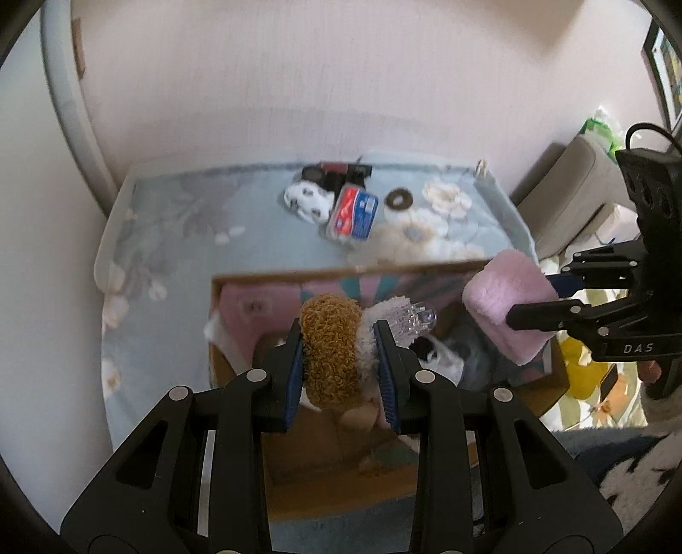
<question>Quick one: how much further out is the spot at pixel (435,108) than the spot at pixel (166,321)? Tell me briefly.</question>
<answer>Just about 6.4 centimetres.</answer>
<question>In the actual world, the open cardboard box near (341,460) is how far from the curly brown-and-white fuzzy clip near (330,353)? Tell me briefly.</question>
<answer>Roughly 19.5 centimetres in a straight line.</answer>
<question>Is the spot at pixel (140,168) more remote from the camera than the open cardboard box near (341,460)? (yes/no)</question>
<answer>yes</answer>
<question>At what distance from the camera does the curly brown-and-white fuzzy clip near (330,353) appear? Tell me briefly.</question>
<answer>It's 11.1 centimetres away.</answer>
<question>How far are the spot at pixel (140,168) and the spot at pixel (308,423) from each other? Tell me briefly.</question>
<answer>Around 41.7 centimetres.</answer>
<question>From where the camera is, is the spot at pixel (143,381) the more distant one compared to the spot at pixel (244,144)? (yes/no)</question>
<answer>no</answer>
